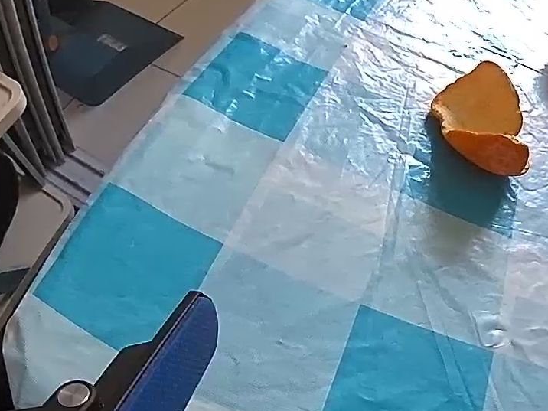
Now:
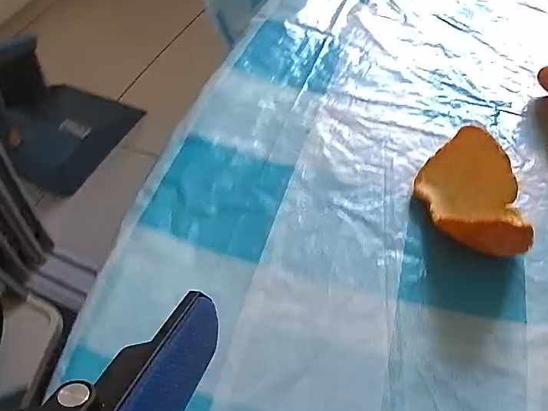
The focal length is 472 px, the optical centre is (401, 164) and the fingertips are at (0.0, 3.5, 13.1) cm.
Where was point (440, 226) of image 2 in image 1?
[448, 138]
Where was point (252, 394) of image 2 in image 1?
[258, 247]
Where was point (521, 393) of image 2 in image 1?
[497, 296]
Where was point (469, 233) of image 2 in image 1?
[472, 146]
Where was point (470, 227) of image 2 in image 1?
[473, 140]
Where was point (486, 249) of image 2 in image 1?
[485, 165]
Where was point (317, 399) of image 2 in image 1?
[313, 262]
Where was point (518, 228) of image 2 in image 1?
[516, 145]
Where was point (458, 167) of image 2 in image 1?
[472, 96]
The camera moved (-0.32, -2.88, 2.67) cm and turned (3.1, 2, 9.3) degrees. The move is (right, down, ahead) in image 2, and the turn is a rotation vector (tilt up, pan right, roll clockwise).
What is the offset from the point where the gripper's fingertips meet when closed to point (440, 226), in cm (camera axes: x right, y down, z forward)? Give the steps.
Match in image 1: (448, 138)
Lens distortion: small
With the camera's turn undone = (448, 138) rotated by (-3.1, -2, -9.3) degrees = (429, 158)
Shift in y = 158 − 226 = -68 px
Pixels from centre = 158 − 164 = -6 px
Depth = (focal length × move down − pixels from centre × move ahead) ÷ shift = (472 × (-2.88) − (-6) × 2.67) ÷ (-68) = (-1359.36 − (-16.02)) ÷ (-68) = -1343.34 ÷ (-68) = 19.8 cm
Right of the camera = (x − centre x) × depth ÷ focal length = (440 − 401) × 19.8 ÷ 472 = 1.6 cm
Down from the camera = (y − centre y) × depth ÷ focal length = (226 − 164) × 19.8 ÷ 472 = 2.6 cm
From the fingertips = (right, down, depth) − fingertips = (1.6, 2.6, 19.8) − (0.0, 3.5, 13.1) = (1.6, -0.9, 6.7) cm
Between the fingers? no
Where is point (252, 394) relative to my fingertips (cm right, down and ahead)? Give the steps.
Match in image 1: (258, 247)
Lens distortion: too large to triangulate
Depth ≈ 13.9 cm
Right of the camera ≈ -5.0 cm
Down from the camera ≈ 7.7 cm
From the fingertips = (right, down, depth) − fingertips = (-5.0, 7.7, 13.9) − (0.0, 3.5, 13.1) = (-5.0, 4.2, 0.8) cm
Between the fingers? no
